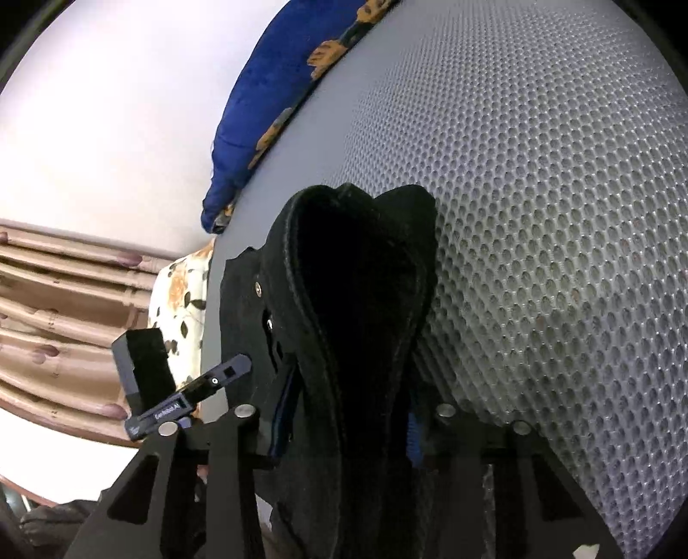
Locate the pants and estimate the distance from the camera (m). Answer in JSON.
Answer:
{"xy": [356, 275], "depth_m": 0.107}

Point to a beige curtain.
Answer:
(64, 301)

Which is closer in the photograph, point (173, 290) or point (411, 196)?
point (411, 196)

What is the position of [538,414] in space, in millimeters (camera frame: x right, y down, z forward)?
(68, 43, 65)

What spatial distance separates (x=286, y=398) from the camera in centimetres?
8.6

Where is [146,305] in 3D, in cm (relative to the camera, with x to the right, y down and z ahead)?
(-88.7, 6.7, 96.3)

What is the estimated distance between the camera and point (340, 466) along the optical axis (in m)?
0.087

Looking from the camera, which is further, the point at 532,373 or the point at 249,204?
the point at 249,204

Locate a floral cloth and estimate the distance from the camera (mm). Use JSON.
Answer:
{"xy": [180, 301], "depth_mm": 778}

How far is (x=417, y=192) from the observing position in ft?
0.404

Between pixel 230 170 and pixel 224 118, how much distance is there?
4.65 inches

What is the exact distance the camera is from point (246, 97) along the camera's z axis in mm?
328

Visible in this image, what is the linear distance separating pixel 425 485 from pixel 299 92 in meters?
0.465

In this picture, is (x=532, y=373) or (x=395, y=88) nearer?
(x=532, y=373)

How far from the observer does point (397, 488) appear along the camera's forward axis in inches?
3.47

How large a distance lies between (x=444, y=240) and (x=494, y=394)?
7.1 centimetres

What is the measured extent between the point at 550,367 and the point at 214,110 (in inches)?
25.89

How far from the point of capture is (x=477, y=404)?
3.42 inches

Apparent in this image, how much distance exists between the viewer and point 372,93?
7.30 inches

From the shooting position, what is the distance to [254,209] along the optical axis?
41.4 cm
